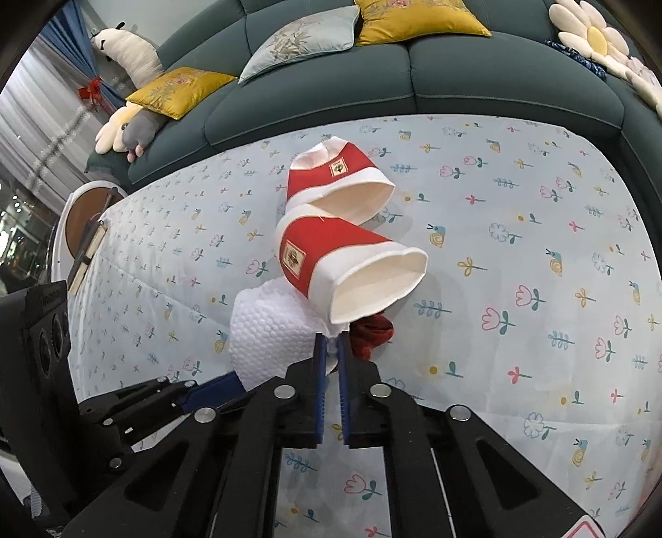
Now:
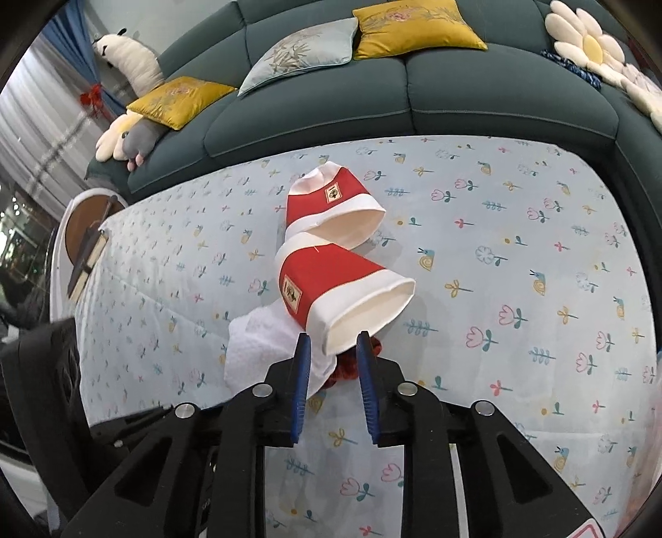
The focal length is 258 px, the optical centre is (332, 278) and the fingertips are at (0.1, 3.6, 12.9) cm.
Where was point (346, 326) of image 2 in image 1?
[352, 296]
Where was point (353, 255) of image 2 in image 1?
[359, 229]
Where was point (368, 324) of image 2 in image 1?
[377, 297]
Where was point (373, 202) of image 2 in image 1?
[380, 176]
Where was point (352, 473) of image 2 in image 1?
[358, 469]
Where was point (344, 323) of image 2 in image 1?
[350, 291]
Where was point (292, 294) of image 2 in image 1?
[294, 257]
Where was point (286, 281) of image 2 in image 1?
[288, 246]
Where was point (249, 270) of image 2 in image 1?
[247, 252]
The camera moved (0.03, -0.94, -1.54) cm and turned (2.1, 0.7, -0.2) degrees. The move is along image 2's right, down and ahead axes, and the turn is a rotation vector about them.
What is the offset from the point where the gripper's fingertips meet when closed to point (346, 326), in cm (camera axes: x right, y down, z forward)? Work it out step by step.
In image 1: (352, 296)
Lens distortion: too large to triangulate
Estimated depth ≈ 14.1 cm
Right of the camera = (x − centre x) × depth ÷ focal length = (346 − 332) × 14.1 ÷ 258 = 0.8 cm
Down from the camera = (y − centre y) × depth ÷ focal length = (326 − 278) × 14.1 ÷ 258 = 2.6 cm
From the fingertips = (right, down, depth) − fingertips = (0.8, 2.6, 14.1) − (0.1, 3.6, 12.9) = (0.7, -1.0, 1.2) cm
Is that point where the fingertips would close? maybe
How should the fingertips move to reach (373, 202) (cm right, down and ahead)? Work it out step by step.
In image 1: (380, 176)
Lens distortion: too large to triangulate
Estimated depth ≈ 19.8 cm
Right of the camera ≈ 3.3 cm
Down from the camera ≈ -6.1 cm
From the fingertips = (right, down, depth) − fingertips = (3.3, -6.1, 19.8) − (0.1, 3.6, 12.9) = (3.2, -9.7, 6.9) cm
Is that point where the fingertips would close? no
